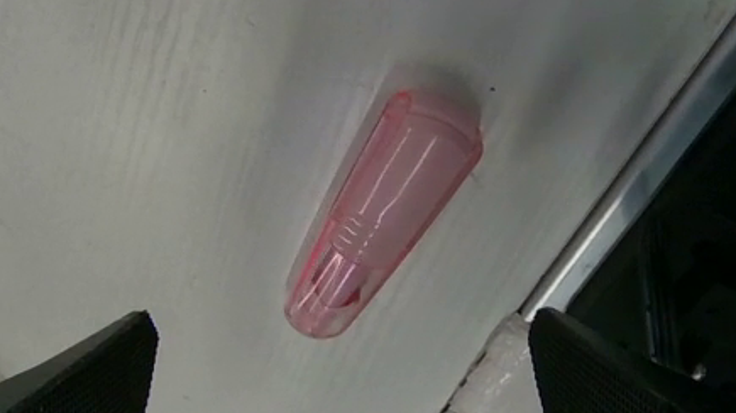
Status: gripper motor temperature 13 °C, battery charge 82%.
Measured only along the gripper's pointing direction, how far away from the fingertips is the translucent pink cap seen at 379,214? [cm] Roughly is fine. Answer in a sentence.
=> In the pointing direction, the distance still to close between the jaws and the translucent pink cap seen at 379,214 is 4 cm.
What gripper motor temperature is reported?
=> The reported gripper motor temperature is 13 °C.
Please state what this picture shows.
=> The picture shows a translucent pink plastic object lying on a pale surface, with two dark gripper fingers at the lower edge.
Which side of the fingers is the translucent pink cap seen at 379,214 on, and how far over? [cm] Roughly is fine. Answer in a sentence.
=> Measured left/right from the fingertips, the translucent pink cap seen at 379,214 sits 1 cm to the right.
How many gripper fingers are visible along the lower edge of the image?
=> Two gripper fingers are visible.
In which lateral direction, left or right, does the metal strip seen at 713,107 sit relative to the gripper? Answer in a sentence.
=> To line up with the metal strip seen at 713,107, the gripper must shift right.
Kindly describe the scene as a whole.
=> A tapered, translucent pink plastic item rests on a whitish, slightly marked surface. A shiny metallic edge runs diagonally along the right side, with a dark area beyond it. Two dark gripper fingers extend into view from the lower corners.
